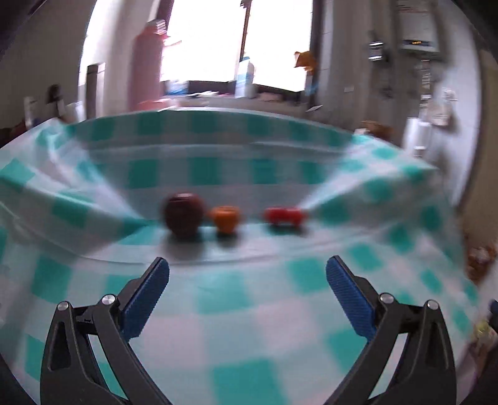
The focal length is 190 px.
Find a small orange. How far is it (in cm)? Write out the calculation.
Position in the image: (225, 217)
Edges: (225, 206), (225, 234)
Span in pixels = 234 − 206 = 28 px
Actual span ≈ 4.1 cm
Depth = focal length × actual span / span in pixels = 190 × 4.1 / 28 = 27.8 cm
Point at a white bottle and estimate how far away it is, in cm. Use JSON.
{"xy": [244, 89], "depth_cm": 89.3}
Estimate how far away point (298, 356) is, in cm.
13.3
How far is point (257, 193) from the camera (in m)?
0.350
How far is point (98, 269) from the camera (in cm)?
18.0
